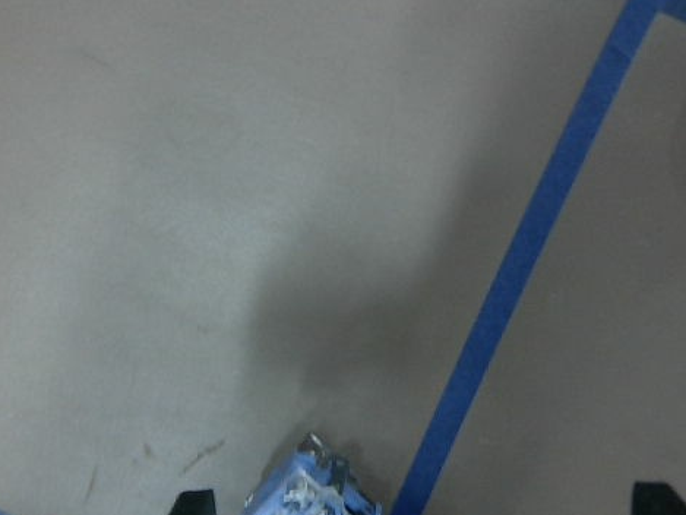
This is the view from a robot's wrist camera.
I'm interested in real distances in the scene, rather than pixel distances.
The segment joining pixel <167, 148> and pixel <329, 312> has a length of 7.0 centimeters.
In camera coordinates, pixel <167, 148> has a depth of 20.6 centimeters.
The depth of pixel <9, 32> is 20.2 centimeters.
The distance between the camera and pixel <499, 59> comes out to 19.9 centimeters.
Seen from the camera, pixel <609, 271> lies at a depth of 20.9 centimeters.
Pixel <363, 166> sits 20.5 centimeters from the camera.
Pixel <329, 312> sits 21.3 centimeters from the camera.
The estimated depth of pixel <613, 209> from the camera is 20.5 centimeters.
